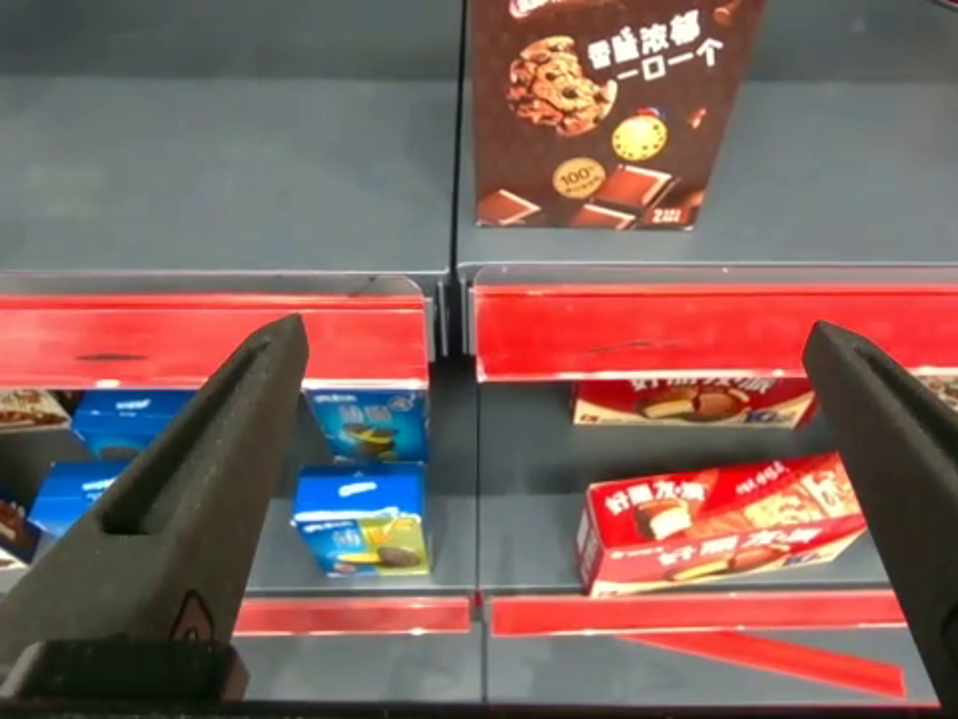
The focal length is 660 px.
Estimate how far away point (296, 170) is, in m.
0.297
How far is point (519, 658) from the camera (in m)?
0.673
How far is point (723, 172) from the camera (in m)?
0.300
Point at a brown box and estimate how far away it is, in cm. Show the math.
Pixel: (607, 76)
Edge pixels: (476, 114), (729, 114)
Size in the image = 729 − 476 = 253 px
Actual size ≈ 9.0 cm
Depth = focal length × actual size / size in the image = 660 × 9.0 / 253 = 23.5 cm
